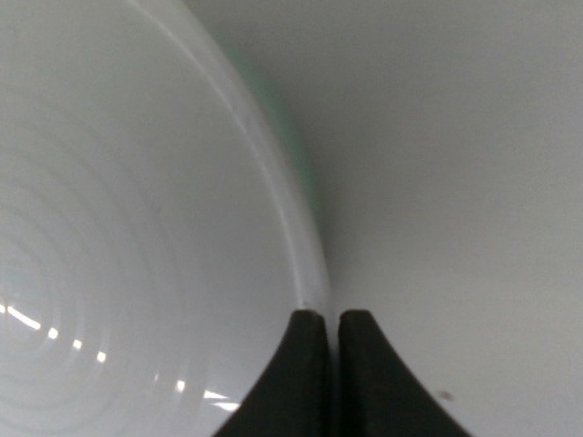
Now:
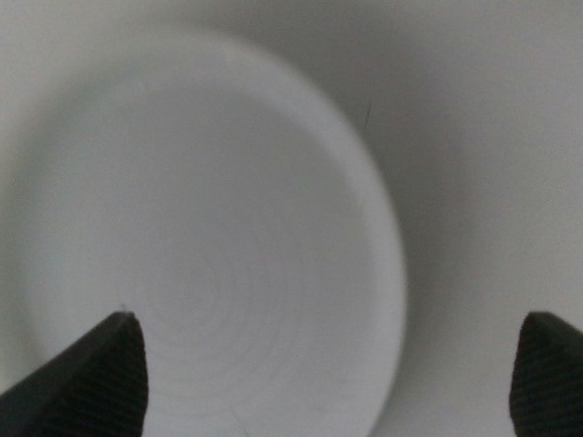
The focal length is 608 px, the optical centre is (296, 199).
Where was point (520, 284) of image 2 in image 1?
[438, 166]
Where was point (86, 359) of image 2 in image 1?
on the gripper
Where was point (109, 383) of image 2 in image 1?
on the gripper
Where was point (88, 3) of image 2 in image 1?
out of view
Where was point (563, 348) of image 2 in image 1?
on the gripper
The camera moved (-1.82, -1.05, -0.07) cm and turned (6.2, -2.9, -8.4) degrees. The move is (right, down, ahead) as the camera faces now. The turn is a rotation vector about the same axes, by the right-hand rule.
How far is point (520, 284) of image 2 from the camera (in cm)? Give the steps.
Match in image 1: (438, 166)
Lens distortion: small
With the camera's turn undone = (438, 166) rotated by (-6.2, 2.9, 8.4) degrees = (470, 255)
Parallax in x = 470 − 520 = -50 px
Pixels from centre = 470 − 296 = 174 px
Depth = (focal length × move right − pixels from centre × move ahead) ÷ parallax = (608 × (-1.82) − 174 × (-0.07)) ÷ (-50) = (-1106.56 − (-12.18)) ÷ (-50) = -1094.38 ÷ (-50) = 21.9 cm
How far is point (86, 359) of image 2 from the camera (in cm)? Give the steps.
Match in image 1: it moves with the camera, so can't triangulate
Depth by eye ≈ 9.4 cm
